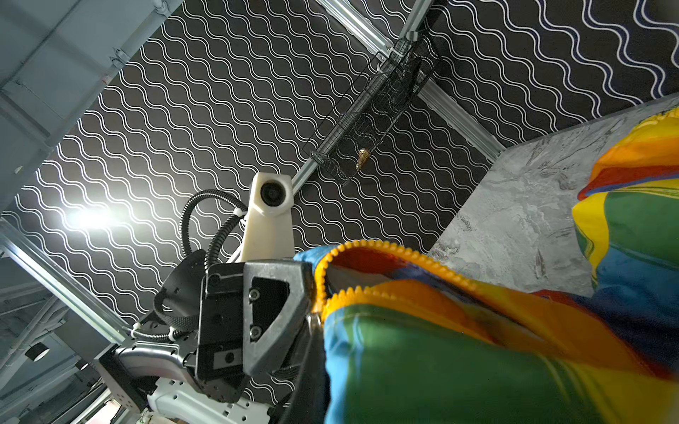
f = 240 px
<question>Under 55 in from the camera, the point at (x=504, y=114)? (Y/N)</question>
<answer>Y</answer>
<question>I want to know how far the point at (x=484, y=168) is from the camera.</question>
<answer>Its depth is about 721 mm.</answer>
